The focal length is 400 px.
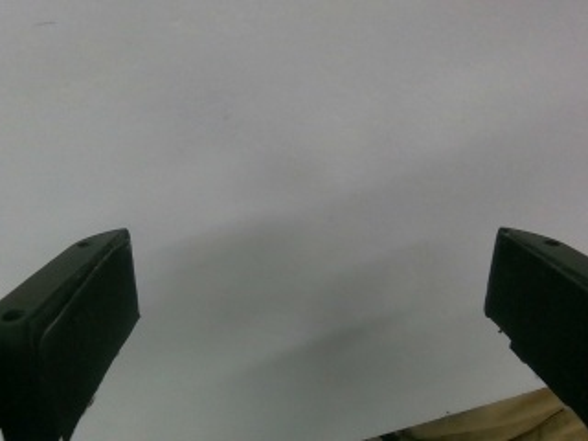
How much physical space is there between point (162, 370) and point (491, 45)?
18.1 cm

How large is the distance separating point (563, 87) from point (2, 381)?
0.196 meters

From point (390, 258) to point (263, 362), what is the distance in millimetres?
67

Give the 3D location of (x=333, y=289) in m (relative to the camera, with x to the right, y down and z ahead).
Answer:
(0.016, 0.028, 0.162)

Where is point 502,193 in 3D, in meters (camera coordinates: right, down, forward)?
(0.083, -0.011, 0.164)

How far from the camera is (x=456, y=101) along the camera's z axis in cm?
15.5

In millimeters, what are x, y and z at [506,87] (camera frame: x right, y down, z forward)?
(81, -51, 157)

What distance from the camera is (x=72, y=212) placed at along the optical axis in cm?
14.5

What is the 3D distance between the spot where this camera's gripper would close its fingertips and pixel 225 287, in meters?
0.056

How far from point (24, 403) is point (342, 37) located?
0.142m

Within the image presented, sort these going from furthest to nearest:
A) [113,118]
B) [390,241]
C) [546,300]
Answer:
[390,241]
[113,118]
[546,300]

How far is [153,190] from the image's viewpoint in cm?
14.7

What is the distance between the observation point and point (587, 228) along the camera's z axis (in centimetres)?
17.1

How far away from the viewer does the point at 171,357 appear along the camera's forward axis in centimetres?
15.9

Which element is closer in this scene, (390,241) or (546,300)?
(546,300)

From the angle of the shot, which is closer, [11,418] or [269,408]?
[11,418]

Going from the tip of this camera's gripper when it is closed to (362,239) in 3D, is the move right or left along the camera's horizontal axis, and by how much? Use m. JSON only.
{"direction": "right", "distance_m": 0.024}

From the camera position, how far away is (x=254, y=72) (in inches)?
5.69

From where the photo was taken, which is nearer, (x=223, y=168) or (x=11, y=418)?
(x=11, y=418)

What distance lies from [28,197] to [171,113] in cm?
6.2

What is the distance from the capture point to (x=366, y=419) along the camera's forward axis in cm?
17.5

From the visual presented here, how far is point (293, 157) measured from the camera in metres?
0.151

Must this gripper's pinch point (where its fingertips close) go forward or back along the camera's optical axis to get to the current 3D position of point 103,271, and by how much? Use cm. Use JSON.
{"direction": "back", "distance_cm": 3.4}

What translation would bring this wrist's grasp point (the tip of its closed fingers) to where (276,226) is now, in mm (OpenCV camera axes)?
(-10, -5, 41)

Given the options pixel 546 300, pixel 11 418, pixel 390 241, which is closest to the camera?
pixel 11 418

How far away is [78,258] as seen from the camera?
0.259 feet

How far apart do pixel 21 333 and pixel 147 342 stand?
4.23 inches
